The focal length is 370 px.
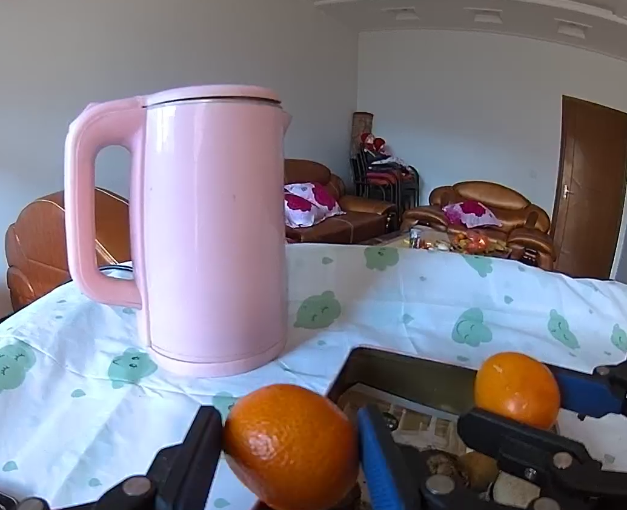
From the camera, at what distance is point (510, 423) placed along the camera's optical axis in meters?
0.108

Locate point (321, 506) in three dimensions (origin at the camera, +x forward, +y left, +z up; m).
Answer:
(0.091, -0.004, -0.073)

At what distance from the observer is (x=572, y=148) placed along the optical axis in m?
3.338

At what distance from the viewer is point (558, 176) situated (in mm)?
3487

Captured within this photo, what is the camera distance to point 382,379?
24.9 cm

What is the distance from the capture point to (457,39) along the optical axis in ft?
12.324

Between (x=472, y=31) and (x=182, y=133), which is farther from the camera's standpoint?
(x=472, y=31)

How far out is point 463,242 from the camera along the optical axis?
82.67 inches

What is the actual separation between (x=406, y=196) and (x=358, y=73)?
6.075 feet

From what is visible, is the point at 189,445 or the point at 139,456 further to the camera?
the point at 139,456

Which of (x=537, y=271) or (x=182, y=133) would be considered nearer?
(x=182, y=133)

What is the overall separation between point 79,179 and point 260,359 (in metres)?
0.206

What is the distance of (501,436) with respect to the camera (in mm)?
109

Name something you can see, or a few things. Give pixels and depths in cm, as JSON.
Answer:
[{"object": "cloud-print tablecloth", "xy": [56, 403], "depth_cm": 21.8}, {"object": "tall pink kettle", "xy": [208, 227], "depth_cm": 26.4}, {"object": "square tin tray", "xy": [395, 367], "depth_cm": 24.4}]

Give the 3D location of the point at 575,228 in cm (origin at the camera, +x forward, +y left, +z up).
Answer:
(348.1, -300.0, 44.9)

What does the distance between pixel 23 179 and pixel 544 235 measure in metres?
4.184

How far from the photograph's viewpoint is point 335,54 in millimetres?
4062

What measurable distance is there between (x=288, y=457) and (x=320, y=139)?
4.220 m
